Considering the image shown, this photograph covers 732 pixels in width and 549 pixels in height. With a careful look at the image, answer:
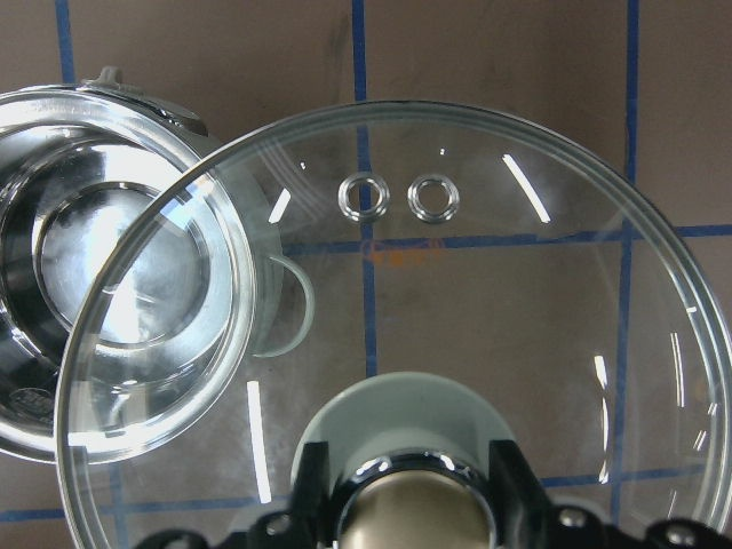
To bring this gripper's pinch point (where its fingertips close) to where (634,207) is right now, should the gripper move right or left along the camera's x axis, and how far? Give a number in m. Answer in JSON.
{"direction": "right", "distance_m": 0.083}

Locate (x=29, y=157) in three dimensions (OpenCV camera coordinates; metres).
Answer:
(-0.247, -0.082, 0.379)

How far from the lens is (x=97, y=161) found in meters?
0.398

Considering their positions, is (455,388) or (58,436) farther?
(58,436)

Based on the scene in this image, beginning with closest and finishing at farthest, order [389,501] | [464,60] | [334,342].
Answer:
1. [389,501]
2. [334,342]
3. [464,60]

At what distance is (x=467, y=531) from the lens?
12.7cm

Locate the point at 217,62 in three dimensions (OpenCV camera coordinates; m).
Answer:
(-0.129, -0.174, 0.441)

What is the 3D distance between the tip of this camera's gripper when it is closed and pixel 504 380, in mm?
354

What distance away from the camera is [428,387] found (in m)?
0.153

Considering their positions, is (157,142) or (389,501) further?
(157,142)

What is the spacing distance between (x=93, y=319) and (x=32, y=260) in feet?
0.933

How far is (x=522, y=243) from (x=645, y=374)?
15.8 cm

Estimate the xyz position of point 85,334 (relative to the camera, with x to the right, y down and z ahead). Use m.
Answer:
(-0.103, 0.023, 0.188)

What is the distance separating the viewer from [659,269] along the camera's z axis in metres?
0.190

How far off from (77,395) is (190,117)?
0.791ft

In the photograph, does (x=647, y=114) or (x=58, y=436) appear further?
(x=647, y=114)

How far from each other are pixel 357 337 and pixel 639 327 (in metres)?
0.245

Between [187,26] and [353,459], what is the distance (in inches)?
16.33

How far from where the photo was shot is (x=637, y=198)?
189 mm

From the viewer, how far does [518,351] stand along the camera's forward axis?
48.8 cm

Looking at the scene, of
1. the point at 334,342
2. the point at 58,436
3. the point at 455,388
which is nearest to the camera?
the point at 455,388

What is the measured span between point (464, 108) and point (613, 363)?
0.369 meters

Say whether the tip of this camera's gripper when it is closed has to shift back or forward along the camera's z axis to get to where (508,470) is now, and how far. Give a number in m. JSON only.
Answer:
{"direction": "back", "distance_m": 0.023}

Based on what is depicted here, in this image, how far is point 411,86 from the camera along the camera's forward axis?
0.452 metres

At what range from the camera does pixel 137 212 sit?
16.49 inches

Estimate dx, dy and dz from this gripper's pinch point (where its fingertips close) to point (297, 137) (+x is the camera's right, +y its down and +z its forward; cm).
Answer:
(-3.8, -10.9, 3.5)

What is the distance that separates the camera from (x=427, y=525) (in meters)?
0.127
